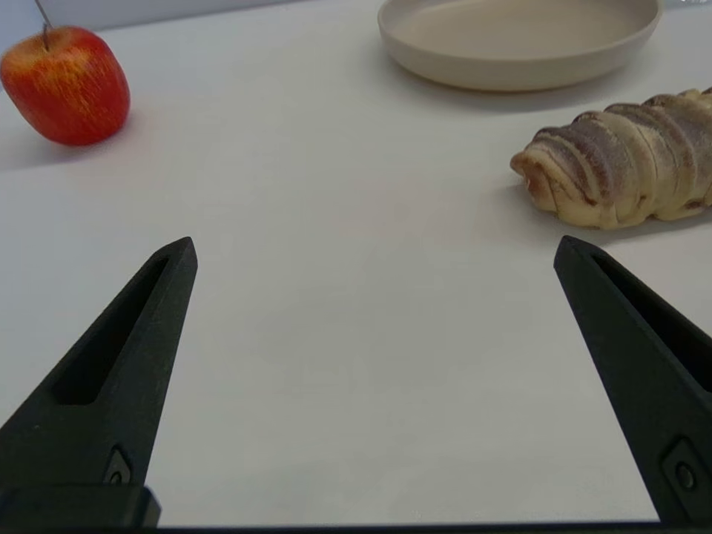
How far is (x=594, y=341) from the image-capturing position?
10.4cm

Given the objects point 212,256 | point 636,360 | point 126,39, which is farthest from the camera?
point 126,39

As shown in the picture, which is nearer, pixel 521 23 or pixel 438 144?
pixel 438 144

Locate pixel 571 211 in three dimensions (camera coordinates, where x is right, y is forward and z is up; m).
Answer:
(0.105, 0.235, 0.027)

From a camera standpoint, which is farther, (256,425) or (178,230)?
(178,230)

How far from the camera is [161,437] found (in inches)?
7.35

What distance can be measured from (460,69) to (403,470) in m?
0.276

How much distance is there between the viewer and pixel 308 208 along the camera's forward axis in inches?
11.05

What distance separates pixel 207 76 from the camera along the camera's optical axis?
0.435 m

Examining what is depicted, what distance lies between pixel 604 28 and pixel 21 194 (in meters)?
0.464

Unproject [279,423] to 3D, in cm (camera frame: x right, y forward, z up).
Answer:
(-3.0, 18.6, -6.2)

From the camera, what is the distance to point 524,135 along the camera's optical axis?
0.313m

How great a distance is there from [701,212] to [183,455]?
0.888 ft

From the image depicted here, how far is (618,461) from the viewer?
164 mm

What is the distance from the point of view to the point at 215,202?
295mm

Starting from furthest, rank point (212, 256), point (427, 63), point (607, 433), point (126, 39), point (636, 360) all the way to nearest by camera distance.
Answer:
point (126, 39), point (427, 63), point (212, 256), point (607, 433), point (636, 360)

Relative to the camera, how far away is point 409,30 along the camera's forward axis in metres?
0.432

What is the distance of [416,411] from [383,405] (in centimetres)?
1.3

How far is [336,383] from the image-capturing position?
0.644 ft

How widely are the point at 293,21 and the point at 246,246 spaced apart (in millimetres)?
358

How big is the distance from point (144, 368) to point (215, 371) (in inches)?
4.99

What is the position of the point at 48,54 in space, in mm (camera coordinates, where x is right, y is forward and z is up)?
(-209, 320, 145)

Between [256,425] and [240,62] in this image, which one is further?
[240,62]
